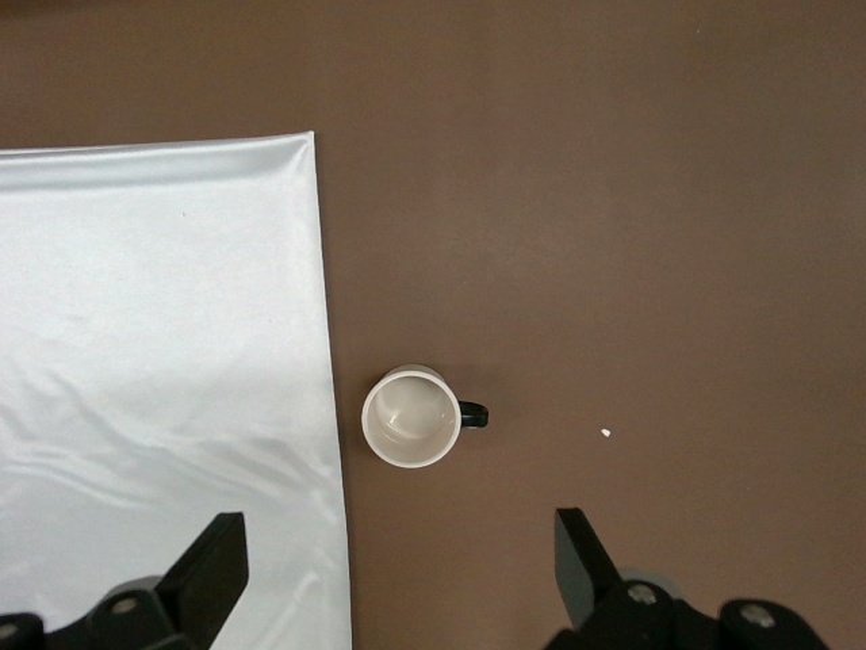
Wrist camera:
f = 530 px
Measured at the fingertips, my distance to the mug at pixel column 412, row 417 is 429 mm.
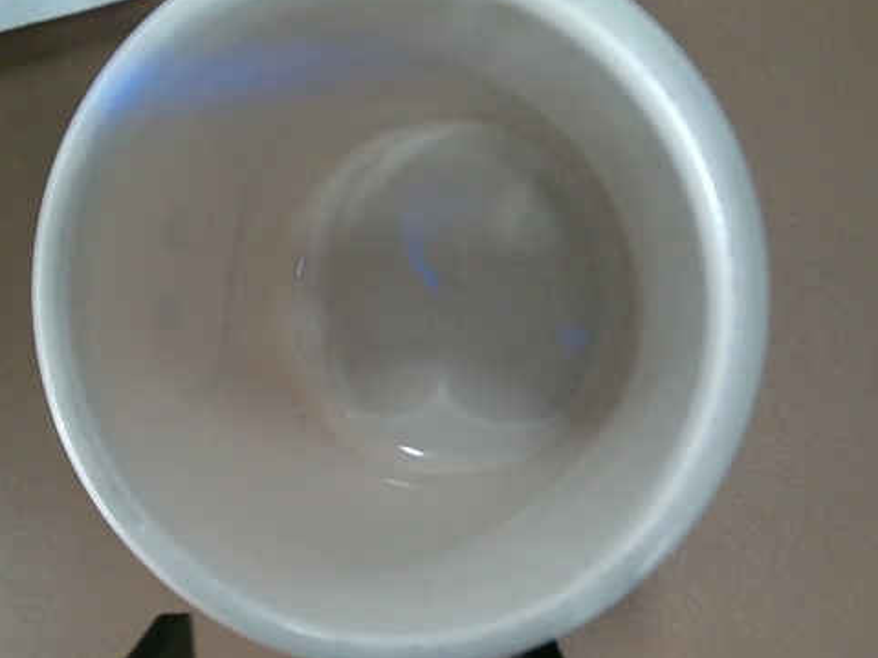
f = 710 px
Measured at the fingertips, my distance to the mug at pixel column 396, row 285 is 84 mm.
